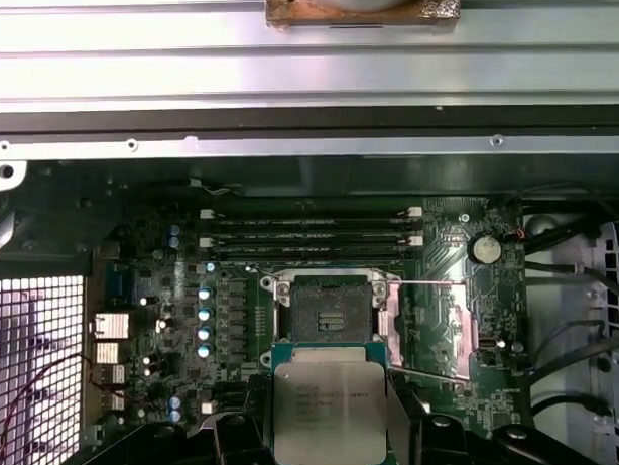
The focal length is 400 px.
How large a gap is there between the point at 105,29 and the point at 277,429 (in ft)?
1.113

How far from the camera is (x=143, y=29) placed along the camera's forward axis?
1.076 feet

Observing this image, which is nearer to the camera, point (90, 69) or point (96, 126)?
point (96, 126)

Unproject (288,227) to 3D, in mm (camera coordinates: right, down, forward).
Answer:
(-15, -4, 296)

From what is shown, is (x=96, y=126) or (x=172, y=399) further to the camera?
(x=172, y=399)

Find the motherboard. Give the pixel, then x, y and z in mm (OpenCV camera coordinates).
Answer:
[166, 291], at (-106, 43, 295)

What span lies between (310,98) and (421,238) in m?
0.145

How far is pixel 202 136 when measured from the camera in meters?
0.151

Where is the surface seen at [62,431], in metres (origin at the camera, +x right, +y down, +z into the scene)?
(-0.149, 0.119, 0.235)

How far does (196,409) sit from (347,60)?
295 mm

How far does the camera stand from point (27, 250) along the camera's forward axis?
188 millimetres

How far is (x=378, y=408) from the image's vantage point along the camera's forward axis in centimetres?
15.0

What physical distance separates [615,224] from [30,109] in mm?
460

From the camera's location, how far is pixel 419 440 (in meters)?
0.102

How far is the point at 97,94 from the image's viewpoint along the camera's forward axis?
0.324 metres

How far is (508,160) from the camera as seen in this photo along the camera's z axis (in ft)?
0.612

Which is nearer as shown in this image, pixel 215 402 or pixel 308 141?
pixel 308 141

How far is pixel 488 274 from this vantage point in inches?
11.55
